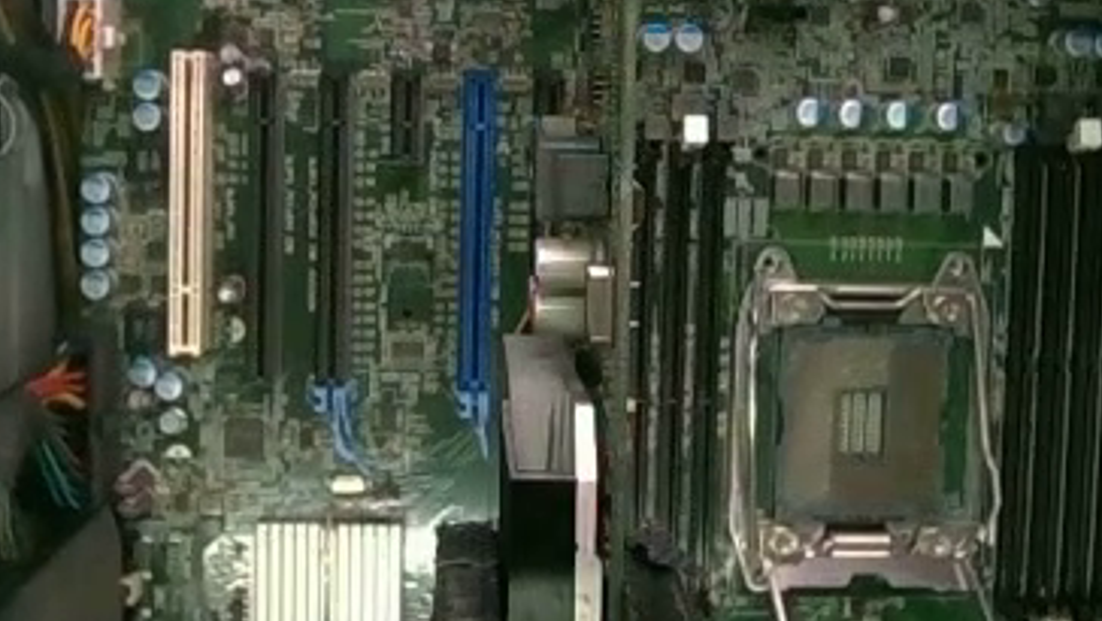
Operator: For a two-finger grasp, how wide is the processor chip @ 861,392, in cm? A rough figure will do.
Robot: approximately 5 cm
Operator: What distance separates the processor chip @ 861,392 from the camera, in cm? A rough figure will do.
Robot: approximately 35 cm
